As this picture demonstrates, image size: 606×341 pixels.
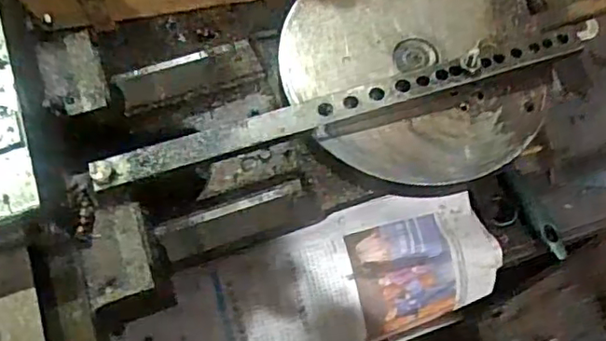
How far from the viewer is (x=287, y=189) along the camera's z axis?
0.391m

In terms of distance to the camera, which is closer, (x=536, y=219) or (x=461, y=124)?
(x=461, y=124)

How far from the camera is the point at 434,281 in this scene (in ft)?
1.592

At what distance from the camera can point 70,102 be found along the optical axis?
0.399 metres

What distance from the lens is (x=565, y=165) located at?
54.0cm

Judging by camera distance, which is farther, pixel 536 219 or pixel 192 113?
pixel 536 219

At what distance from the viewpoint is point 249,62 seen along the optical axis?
17.31 inches

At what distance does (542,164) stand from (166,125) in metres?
0.333

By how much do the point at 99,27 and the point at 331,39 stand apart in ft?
0.898

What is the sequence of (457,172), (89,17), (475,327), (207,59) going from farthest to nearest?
1. (475,327)
2. (89,17)
3. (207,59)
4. (457,172)

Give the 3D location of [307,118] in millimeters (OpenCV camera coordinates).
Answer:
(3, -33, 383)

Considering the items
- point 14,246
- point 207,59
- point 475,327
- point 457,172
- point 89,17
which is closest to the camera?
point 14,246

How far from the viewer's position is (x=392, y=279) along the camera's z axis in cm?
48.0

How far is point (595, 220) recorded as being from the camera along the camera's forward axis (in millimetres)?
509

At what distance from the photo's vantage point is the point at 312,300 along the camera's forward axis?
47.1cm

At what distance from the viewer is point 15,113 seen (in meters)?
0.336

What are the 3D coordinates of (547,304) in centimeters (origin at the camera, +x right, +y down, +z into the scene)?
(48.2, 26.4, 116.6)

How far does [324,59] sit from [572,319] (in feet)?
3.170

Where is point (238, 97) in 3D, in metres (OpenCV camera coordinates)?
(-0.049, -0.055, 0.451)

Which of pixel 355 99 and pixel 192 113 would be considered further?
pixel 192 113

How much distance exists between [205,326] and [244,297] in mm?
36

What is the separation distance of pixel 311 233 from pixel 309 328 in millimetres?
76

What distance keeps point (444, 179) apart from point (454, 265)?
0.133 m
